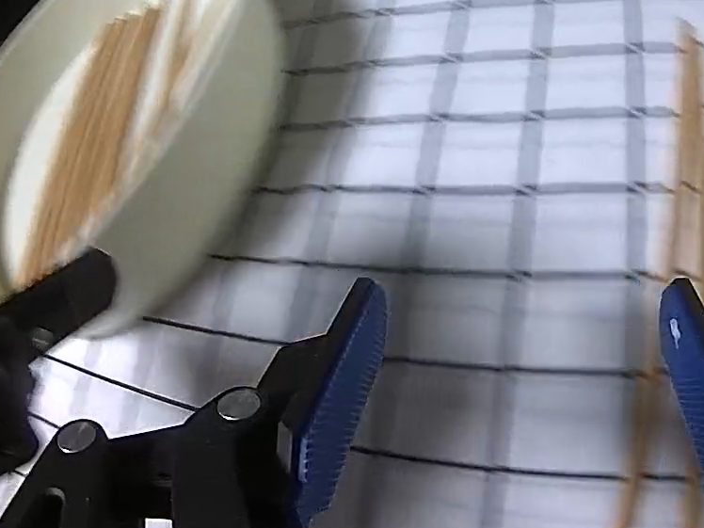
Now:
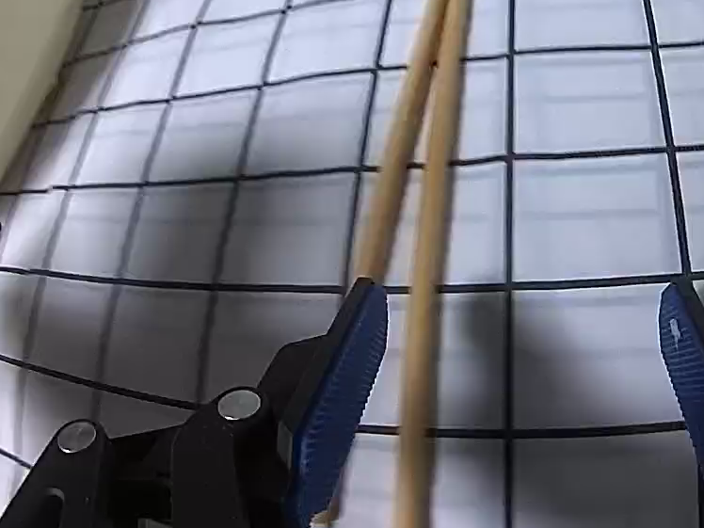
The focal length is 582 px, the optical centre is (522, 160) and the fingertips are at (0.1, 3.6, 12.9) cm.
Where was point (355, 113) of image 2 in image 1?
[619, 225]
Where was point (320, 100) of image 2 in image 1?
[583, 209]
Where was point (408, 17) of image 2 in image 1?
[648, 138]
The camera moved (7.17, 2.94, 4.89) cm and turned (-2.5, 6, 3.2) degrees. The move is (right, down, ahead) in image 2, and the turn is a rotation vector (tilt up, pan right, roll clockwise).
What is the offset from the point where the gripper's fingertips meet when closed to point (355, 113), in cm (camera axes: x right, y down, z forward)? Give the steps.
Match in image 1: (619, 225)
Lens distortion: small
With the camera's turn undone = (619, 225) rotated by (2.5, -6, -3.2) degrees = (560, 195)
Shift in x = 560 - 355 = 205 px
Pixels from centre = 560 - 522 = 38 px
Depth = (focal length · move right - pixels from centre · move ahead) / shift = (582 · 7.17 - 38 · 4.89) / 205 = (4172.94 - 185.82) / 205 = 3987.12 / 205 = 19.4 cm
Right of the camera ≈ -5.8 cm
Down from the camera ≈ -1.6 cm
From the fingertips = (right, down, depth) - fingertips = (-5.8, -1.6, 19.4) - (0.1, 3.6, 12.9) = (-5.9, -5.2, 6.5) cm
If I closed now, would that point be between the fingertips? no
